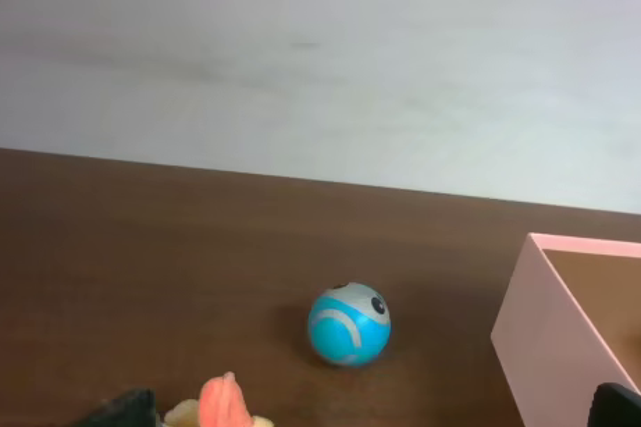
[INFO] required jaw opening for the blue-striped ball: 55 mm
